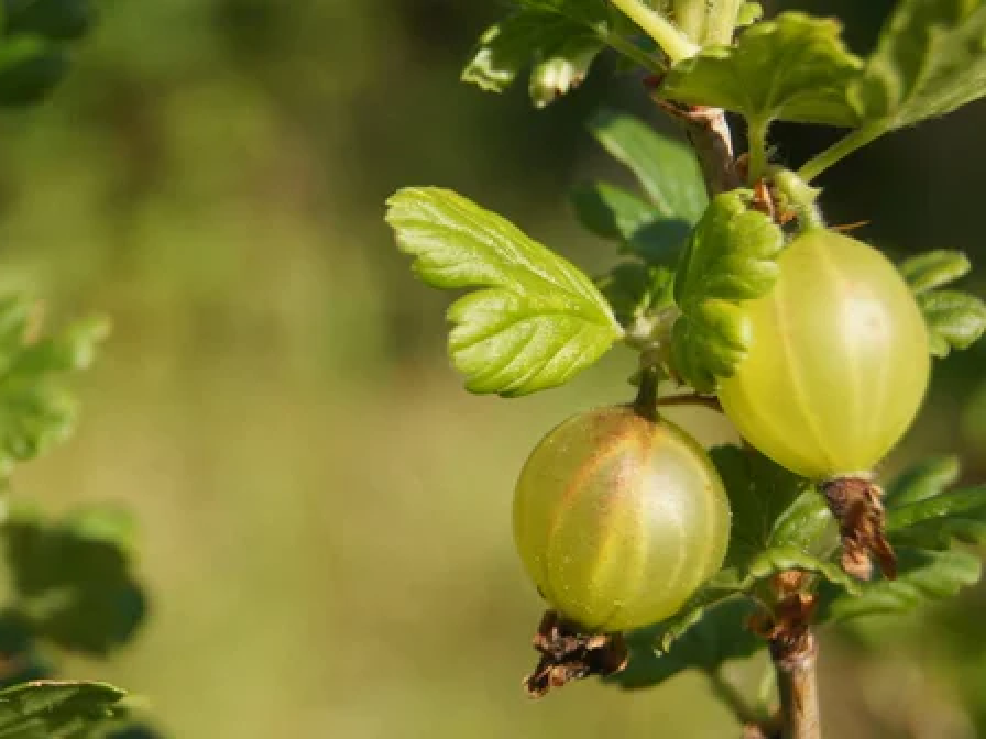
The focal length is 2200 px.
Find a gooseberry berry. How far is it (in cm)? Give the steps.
Pixel: (830, 359)
Opposite edges: (806, 476), (855, 240)
Apparent size = √((855 - 806)² + (476 - 240)²) = 241 px
Physical size ≈ 1.7 cm
Distance = focal length · physical size / apparent size = 2200 · 1.7 / 241 = 15.5 cm
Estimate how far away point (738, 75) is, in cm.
15.8
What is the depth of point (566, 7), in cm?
17.4
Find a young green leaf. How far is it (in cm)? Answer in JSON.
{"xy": [40, 579], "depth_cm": 23.6}
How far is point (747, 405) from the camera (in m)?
0.160
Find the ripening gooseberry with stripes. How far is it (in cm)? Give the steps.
Pixel: (619, 520)
Opposite edges: (619, 407), (619, 630)
Apparent size = 630 - 407 = 223 px
Physical size ≈ 1.6 cm
Distance = focal length · physical size / apparent size = 2200 · 1.6 / 223 = 15.8 cm
